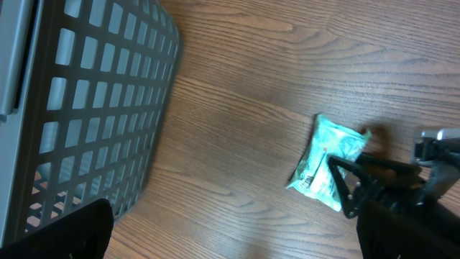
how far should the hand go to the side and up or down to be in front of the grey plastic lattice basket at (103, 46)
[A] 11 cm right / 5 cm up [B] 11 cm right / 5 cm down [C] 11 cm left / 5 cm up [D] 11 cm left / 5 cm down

[C] 11 cm left / 5 cm up

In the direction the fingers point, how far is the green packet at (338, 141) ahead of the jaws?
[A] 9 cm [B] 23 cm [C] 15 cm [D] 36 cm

[B] 23 cm

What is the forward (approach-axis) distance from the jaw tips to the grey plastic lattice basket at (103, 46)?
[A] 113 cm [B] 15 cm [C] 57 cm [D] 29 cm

[B] 15 cm

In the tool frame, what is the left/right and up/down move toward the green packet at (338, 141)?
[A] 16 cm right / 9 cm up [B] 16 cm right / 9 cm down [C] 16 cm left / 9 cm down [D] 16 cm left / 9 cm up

[B] 16 cm right / 9 cm down

